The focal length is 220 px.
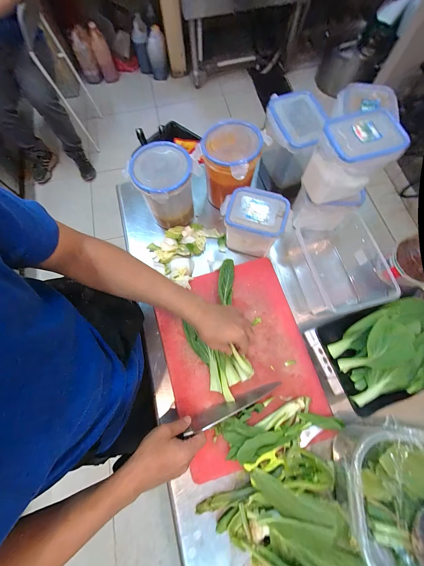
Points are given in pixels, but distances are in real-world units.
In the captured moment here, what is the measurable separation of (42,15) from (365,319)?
219.9 cm

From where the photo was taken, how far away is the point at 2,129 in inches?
56.47

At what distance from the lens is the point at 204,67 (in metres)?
1.90

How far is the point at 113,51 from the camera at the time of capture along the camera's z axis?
1913 millimetres

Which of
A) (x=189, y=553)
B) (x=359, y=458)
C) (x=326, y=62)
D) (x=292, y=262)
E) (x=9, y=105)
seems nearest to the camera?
(x=359, y=458)

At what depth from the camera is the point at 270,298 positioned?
51.8 centimetres

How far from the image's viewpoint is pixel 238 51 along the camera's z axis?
1809 millimetres

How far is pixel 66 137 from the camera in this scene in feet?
4.85

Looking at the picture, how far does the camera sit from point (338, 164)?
367 millimetres

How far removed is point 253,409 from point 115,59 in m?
2.83

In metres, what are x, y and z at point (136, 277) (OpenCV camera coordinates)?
(-0.124, -0.010, 0.364)

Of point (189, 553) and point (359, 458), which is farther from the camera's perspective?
point (189, 553)

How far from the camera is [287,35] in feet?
5.83

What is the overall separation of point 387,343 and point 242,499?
1.266ft

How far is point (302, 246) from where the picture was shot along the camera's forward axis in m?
0.56

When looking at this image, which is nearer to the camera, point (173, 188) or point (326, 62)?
point (173, 188)

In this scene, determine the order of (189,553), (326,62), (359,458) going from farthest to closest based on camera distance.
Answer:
(326,62) > (189,553) > (359,458)

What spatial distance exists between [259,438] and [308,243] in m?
0.45

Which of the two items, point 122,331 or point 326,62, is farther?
point 326,62

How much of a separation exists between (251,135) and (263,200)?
14.0 centimetres

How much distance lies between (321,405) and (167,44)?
268.5 cm

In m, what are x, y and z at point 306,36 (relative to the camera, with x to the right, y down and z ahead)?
(0.751, -1.959, 1.766)

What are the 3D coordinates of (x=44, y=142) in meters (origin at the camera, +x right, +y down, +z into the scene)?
(-1.145, -0.956, 1.515)
